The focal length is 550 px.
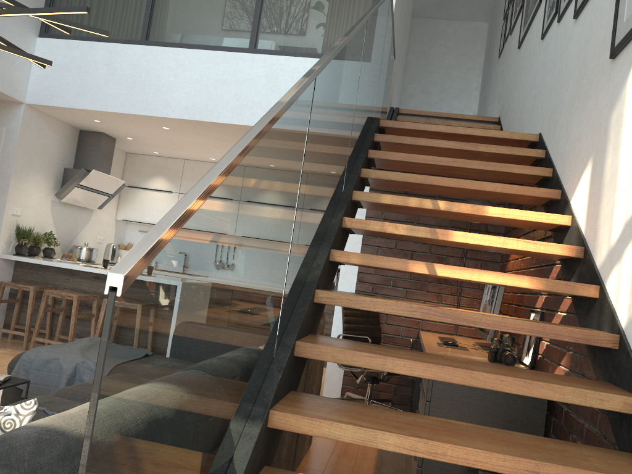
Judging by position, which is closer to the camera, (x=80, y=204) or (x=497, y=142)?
(x=497, y=142)

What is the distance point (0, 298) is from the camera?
5281 millimetres

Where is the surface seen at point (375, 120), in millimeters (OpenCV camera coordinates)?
(421, -826, 3867)

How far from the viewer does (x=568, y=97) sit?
312cm

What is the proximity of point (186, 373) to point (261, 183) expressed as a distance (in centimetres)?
52

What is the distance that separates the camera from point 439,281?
4.77m

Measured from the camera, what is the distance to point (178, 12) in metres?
5.45

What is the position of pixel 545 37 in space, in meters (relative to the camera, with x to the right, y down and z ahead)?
(1.68, -1.46, 4.02)

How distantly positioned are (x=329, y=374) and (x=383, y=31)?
9.39 ft

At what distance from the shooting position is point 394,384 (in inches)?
187

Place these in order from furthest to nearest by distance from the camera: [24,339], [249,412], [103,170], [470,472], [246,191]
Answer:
1. [103,170]
2. [24,339]
3. [470,472]
4. [249,412]
5. [246,191]

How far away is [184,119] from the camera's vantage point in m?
5.30

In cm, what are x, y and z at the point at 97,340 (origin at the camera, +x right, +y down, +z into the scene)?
(-143, 68, 359)

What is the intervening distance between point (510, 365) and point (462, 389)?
577mm

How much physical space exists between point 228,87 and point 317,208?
3.45 metres

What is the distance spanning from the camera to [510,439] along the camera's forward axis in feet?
5.40

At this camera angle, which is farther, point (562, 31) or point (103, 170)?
point (103, 170)

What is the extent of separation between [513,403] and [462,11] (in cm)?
776

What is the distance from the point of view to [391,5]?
13.6 feet

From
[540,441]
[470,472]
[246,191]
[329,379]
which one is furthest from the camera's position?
[329,379]

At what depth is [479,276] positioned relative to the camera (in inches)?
88.6

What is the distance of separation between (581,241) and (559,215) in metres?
0.24
